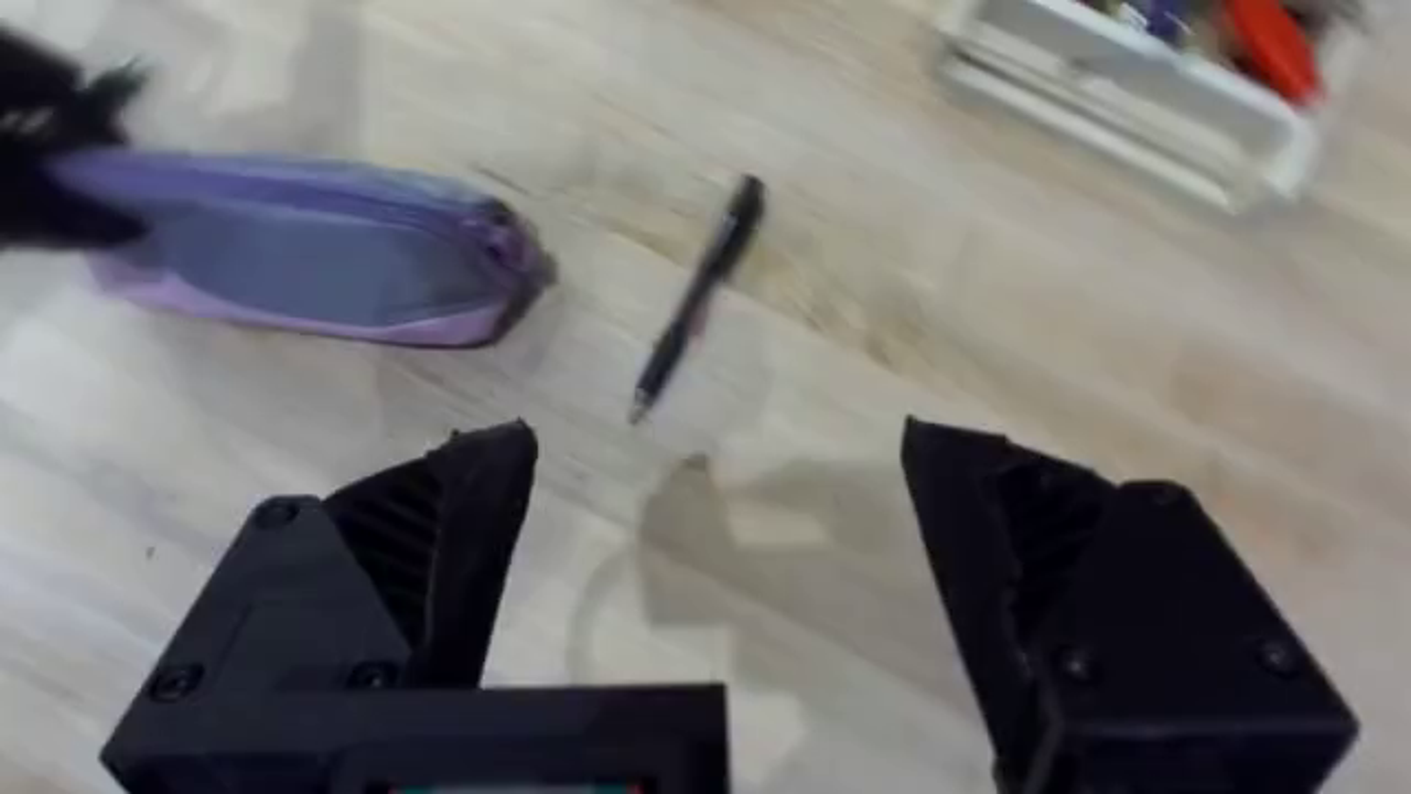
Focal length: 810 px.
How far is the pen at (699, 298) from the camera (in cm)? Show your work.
True size: about 14.3 cm
Edges: (633, 424), (760, 184)
Size in pixels = sqrt((760 - 633)^2 + (424 - 184)^2) = 272 px
Depth = focal length * true size / size in pixels = 810 * 14.3 / 272 = 42.6 cm
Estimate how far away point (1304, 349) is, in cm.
41.8
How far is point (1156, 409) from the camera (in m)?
0.416
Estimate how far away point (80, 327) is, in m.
0.433
